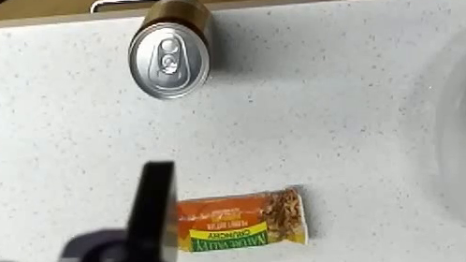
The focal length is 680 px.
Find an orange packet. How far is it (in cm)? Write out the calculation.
Location: (240, 221)
Opposite edges: (239, 196), (243, 247)
Apparent size = √((243 − 239)² + (247 − 196)²) = 51 px
Real size ≈ 4.4 cm
Distance = focal length × real size ÷ apparent size = 680 × 4.4 ÷ 51 = 58.7 cm
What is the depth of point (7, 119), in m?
0.579
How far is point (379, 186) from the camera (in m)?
0.600
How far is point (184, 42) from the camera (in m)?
0.450
